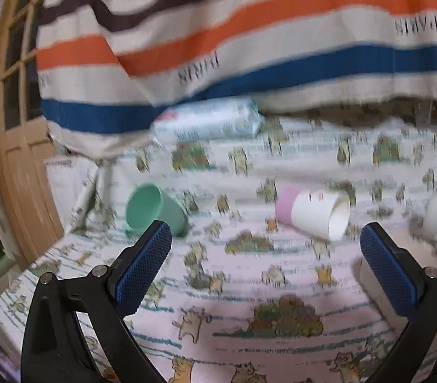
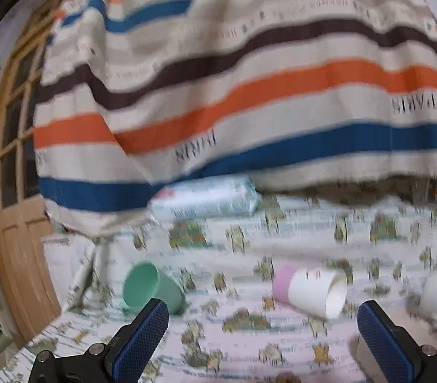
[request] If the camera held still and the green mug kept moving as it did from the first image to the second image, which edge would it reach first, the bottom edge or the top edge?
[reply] the bottom edge
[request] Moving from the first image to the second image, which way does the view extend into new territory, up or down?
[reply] up
